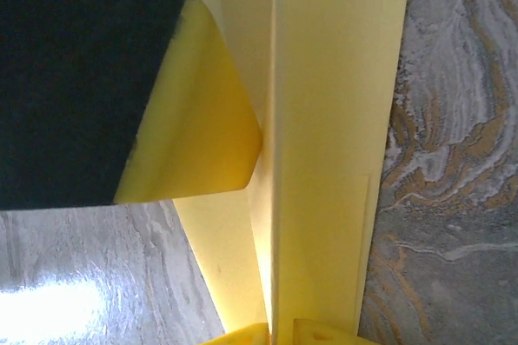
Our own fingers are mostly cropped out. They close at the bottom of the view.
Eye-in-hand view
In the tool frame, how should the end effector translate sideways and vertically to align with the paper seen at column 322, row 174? 1.1 cm to the right; 4.0 cm up
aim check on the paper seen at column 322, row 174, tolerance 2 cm No
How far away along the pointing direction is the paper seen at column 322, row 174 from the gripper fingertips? 2.2 cm
